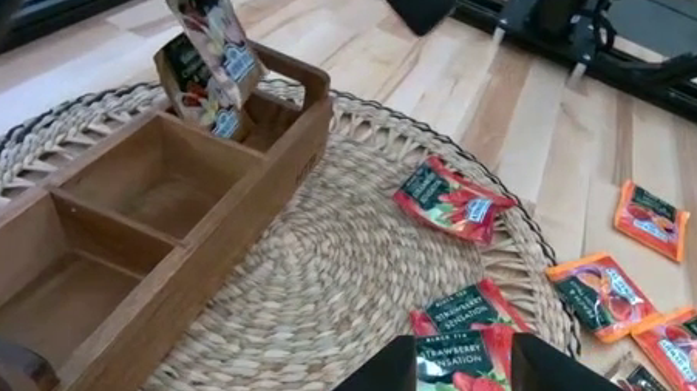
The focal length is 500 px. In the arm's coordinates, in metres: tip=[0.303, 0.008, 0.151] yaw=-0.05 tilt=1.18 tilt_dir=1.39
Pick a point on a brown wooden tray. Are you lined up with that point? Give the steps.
Brown wooden tray: at (70, 288)
Where the gripper would land, going straight down: below the picture
Gap right in the picture ≈ -0.147 m
Gap up in the picture ≈ 0.101 m
Picture right, in the arm's axes = (cos(yaw), sin(yaw)) = (cos(-0.05), sin(-0.05)) = (0.999, -0.050)
Picture up, in the arm's axes = (-sin(yaw), cos(yaw)) = (0.050, 0.999)
Move = gap right × picture right + gap up × picture up = -0.147 × (0.999, -0.050) + 0.101 × (0.050, 0.999) = (-0.142, 0.108) m
New position = tip + move = (0.303, 0.008) + (-0.142, 0.108) = (0.161, 0.116) m
Distance to move = √((-0.142)² + 0.108²) = 0.178 m
Lined up (within 0.02 m)? 0.178 ≥ 0.02, so no
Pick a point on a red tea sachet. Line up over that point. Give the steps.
Red tea sachet: at (438, 197)
Where the gripper would land, going straight down: below the picture
Gap right in the picture ≈ 0.037 m
Gap up in the picture ≈ 0.236 m
Picture right, in the arm's axes = (cos(yaw), sin(yaw)) = (cos(-0.05), sin(-0.05)) = (0.999, -0.050)
Picture up, in the arm's axes = (-sin(yaw), cos(yaw)) = (0.050, 0.999)
Move = gap right × picture right + gap up × picture up = 0.037 × (0.999, -0.050) + 0.236 × (0.050, 0.999) = (0.049, 0.234) m
New position = tip + move = (0.303, 0.008) + (0.049, 0.234) = (0.352, 0.242) m
Distance to move = √(0.049² + 0.234²) = 0.239 m
Lined up before the move (within 0.02 m)? 0.239 ≥ 0.02, so no
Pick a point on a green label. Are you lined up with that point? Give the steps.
Green label: at (465, 308)
Where the gripper would land, going straight down: below the picture
Gap right in the picture ≈ 0.057 m
Gap up in the picture ≈ 0.142 m
Picture right, in the arm's axes = (cos(yaw), sin(yaw)) = (cos(-0.05), sin(-0.05)) = (0.999, -0.050)
Picture up, in the arm's axes = (-sin(yaw), cos(yaw)) = (0.050, 0.999)
Move = gap right × picture right + gap up × picture up = 0.057 × (0.999, -0.050) + 0.142 × (0.050, 0.999) = (0.064, 0.139) m
New position = tip + move = (0.303, 0.008) + (0.064, 0.139) = (0.367, 0.147) m
Distance to move = √(0.064² + 0.139²) = 0.153 m
Lined up (within 0.02 m)? 0.153 ≥ 0.02, so no
